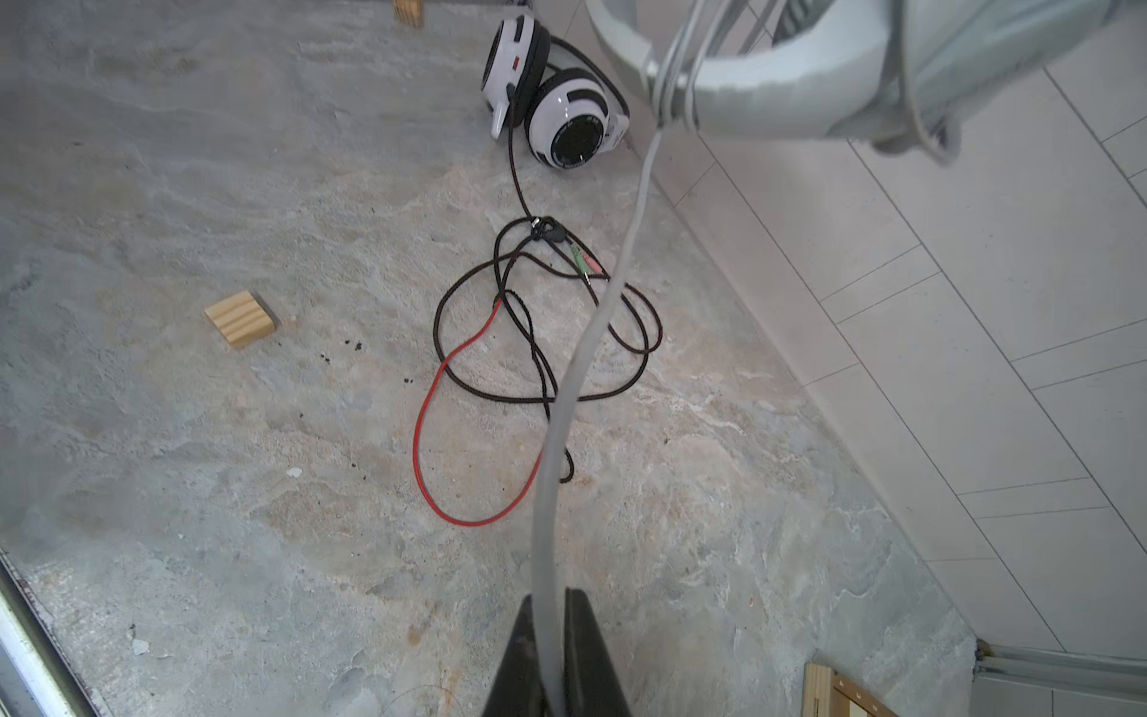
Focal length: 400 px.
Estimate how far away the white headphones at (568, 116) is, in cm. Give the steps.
Real span ≈ 18.7 cm
Edge pixels: (487, 59), (613, 148)
Span in the image = √((613 - 487)² + (148 - 59)²) = 154 px
Distance from the camera = focal length · real span / span in the image = 400 · 18.7 / 154 = 48.6 cm
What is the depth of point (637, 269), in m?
0.527
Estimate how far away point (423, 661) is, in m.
0.282
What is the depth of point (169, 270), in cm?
29.4
